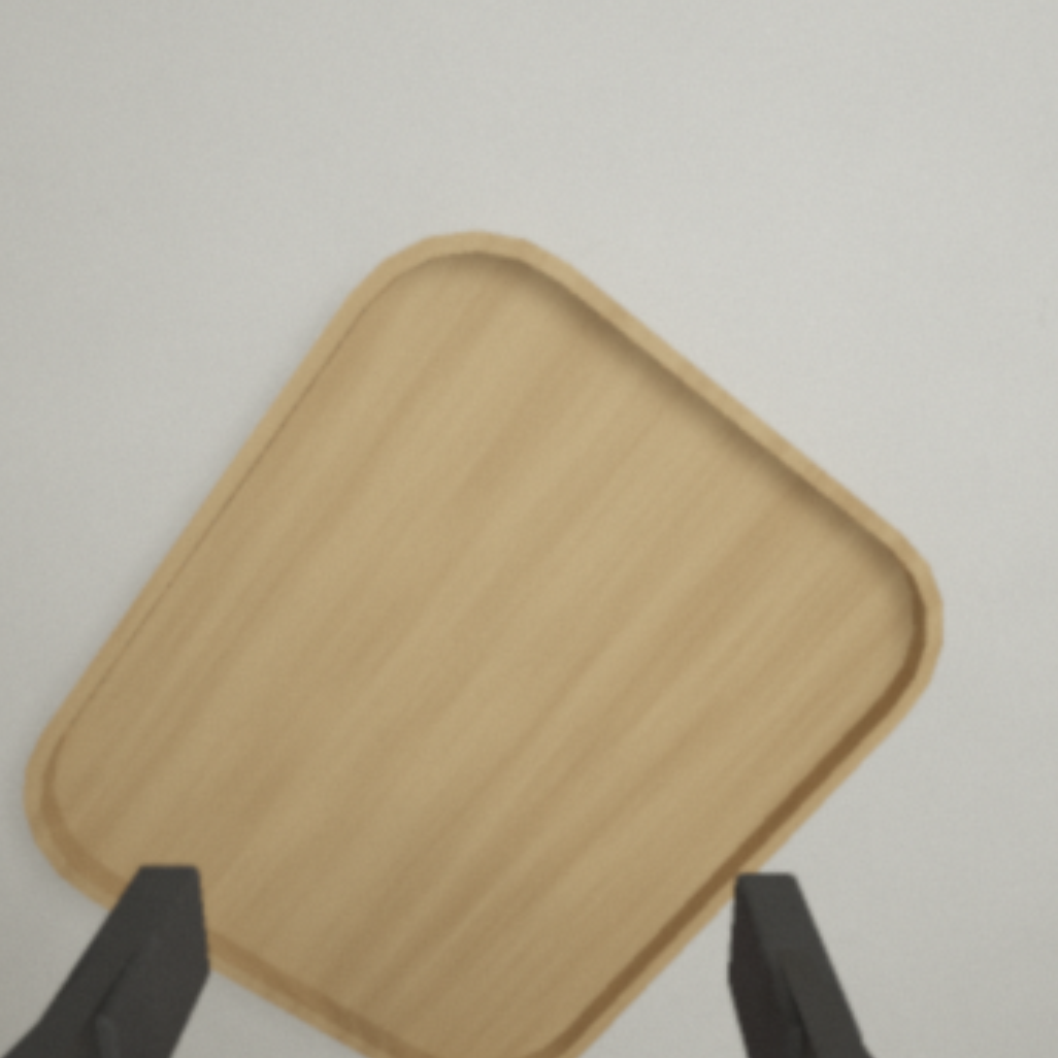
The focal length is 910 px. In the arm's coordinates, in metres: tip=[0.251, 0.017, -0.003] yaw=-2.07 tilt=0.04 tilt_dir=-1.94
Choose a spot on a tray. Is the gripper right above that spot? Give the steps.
Tray: pixel (484, 672)
Going straight down, the gripper lands at: (478, 675)
Gap right in the picture ≈ 0.001 m
Gap up in the picture ≈ 0.000 m
Picture right, in the arm's axes = (cos(yaw), sin(yaw)) = (cos(-2.07), sin(-2.07)) = (-0.479, -0.878)
Picture up, in the arm's axes = (-sin(yaw), cos(yaw)) = (0.878, -0.479)
Move = gap right × picture right + gap up × picture up = 0.001 × (-0.479, -0.878) + 0.000 × (0.878, -0.479) = (0.000, -0.001) m
Target = tip + move = (0.251, 0.017) + (0.000, -0.001) = (0.251, 0.016) m
Length of the move = √(0.000² + (-0.001)²) = 0.001 m
Lined up (within 0.02 m)? 0.001 < 0.02, so yes
